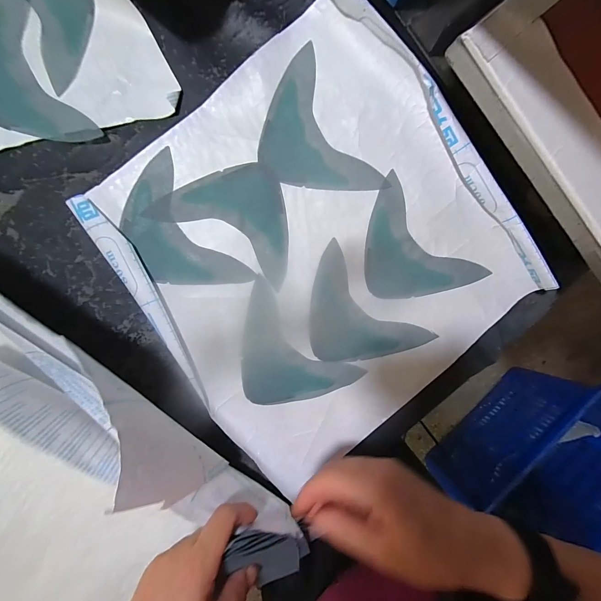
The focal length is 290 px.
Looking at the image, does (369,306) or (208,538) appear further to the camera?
(369,306)

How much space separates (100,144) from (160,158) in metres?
0.06

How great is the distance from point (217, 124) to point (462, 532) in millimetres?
443

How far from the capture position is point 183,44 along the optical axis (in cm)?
32.5

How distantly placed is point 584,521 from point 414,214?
4.581ft

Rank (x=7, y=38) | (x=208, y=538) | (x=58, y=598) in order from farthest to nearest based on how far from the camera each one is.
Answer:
(x=58, y=598) → (x=7, y=38) → (x=208, y=538)

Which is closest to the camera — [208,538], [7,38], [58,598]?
[208,538]

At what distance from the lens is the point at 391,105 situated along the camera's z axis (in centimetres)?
33.3

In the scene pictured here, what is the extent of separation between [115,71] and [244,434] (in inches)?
17.10

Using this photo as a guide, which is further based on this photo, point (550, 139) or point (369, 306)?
point (369, 306)

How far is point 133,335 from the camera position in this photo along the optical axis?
0.34 meters

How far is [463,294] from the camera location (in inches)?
14.84

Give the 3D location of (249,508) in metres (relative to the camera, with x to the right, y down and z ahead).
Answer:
(-0.050, 0.203, 0.285)

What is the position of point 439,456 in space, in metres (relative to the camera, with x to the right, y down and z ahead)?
(0.517, 0.579, 1.087)

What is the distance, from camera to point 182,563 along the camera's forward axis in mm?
230

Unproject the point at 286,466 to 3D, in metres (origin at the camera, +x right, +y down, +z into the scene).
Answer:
(-0.017, 0.204, 0.358)

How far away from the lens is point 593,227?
10.72 inches

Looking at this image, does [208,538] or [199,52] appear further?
[199,52]

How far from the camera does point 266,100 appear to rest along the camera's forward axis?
13.20 inches

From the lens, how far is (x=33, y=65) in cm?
30.7

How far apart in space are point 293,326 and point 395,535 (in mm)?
221

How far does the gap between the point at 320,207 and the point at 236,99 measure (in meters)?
0.15

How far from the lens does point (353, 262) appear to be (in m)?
0.37
